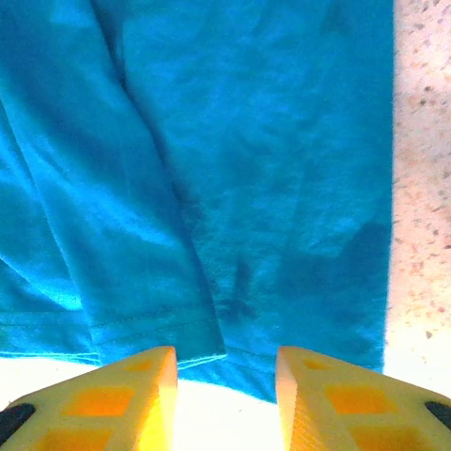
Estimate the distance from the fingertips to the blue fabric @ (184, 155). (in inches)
3.9in

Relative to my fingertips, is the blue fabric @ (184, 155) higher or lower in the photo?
higher

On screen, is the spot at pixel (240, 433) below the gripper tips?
yes

